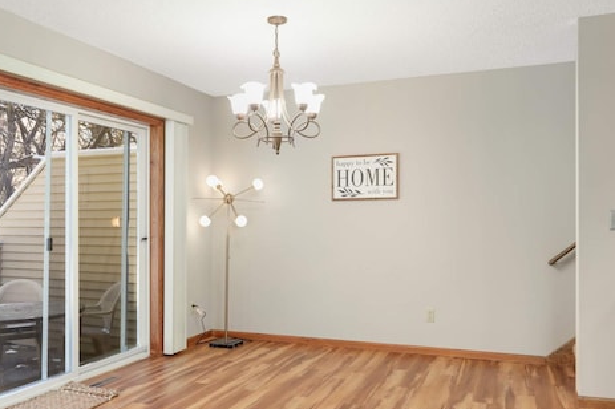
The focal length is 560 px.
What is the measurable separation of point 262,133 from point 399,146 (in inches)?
53.2

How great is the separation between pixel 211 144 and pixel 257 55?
1.60 metres

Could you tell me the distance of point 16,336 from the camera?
3.54 meters

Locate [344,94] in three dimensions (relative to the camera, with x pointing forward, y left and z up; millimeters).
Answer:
(5201, -339, 1008)

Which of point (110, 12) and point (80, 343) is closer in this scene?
point (110, 12)

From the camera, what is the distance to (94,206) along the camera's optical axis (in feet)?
13.9

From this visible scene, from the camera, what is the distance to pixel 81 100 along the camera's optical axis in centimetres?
392

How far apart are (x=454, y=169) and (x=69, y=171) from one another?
122 inches

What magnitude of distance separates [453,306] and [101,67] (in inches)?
135

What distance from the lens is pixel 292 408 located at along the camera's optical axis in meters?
3.42

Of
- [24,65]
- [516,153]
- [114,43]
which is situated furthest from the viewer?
[516,153]

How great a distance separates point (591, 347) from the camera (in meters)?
3.52

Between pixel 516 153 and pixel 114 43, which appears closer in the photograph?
pixel 114 43

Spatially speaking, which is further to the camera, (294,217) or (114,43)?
(294,217)

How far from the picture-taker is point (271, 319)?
17.7 feet

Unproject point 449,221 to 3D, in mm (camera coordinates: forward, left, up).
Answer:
(4841, -1215, -145)

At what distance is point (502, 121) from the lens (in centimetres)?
473

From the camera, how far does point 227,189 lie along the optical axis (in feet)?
18.3

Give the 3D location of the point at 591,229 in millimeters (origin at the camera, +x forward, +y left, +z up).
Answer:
(3553, -1764, -156)

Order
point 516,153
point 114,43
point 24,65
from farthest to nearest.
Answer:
point 516,153, point 114,43, point 24,65

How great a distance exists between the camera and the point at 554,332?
452 cm

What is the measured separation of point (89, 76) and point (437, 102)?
9.35 feet

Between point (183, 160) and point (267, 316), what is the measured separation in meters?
1.72
